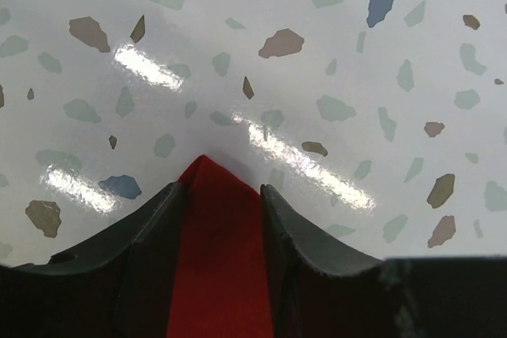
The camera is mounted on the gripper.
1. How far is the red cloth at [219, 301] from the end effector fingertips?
62 mm.
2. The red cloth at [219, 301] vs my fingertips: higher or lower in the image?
Lower.
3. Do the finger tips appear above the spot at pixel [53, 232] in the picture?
Yes.
